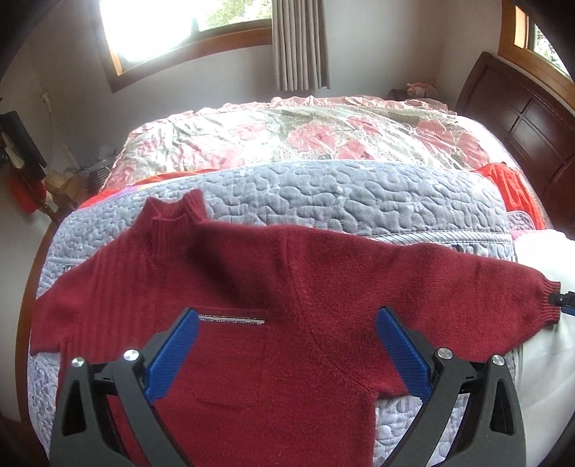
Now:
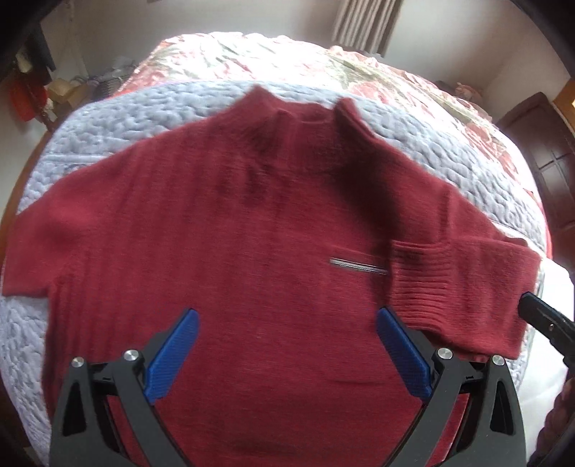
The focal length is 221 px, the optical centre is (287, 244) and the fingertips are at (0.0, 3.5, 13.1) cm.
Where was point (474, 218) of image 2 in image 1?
[335, 246]
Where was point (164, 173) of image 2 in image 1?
[111, 271]
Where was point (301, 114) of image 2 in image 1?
[174, 212]
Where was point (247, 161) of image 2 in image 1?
[146, 257]
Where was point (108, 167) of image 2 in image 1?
[86, 268]
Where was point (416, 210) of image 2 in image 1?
[245, 264]
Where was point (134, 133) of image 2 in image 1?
[98, 242]
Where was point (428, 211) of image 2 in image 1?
[258, 260]
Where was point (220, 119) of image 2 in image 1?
[132, 229]
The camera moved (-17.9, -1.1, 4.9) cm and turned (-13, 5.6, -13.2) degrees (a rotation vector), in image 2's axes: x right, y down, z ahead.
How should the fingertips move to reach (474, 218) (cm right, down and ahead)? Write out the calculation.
Same point in image 1: (335, 246)
Lens distortion: too large to triangulate
Depth ~ 18.4 cm
Right of the camera ~ 21.5 cm
Down from the camera ~ -2.9 cm
Offset = (right, down, depth) - fingertips = (21.5, -2.9, 18.4) - (0.0, 3.5, 13.1) = (21.5, -6.4, 5.3) cm
Between the fingers? no
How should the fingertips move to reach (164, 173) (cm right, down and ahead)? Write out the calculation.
Same point in image 1: (111, 271)
Lens distortion: too large to triangulate
Depth ~ 18.5 cm
Right of the camera ~ -12.1 cm
Down from the camera ~ -7.0 cm
Offset = (right, down, depth) - fingertips = (-12.1, -7.0, 18.5) - (0.0, 3.5, 13.1) = (-12.1, -10.5, 5.4) cm
Between the fingers? no
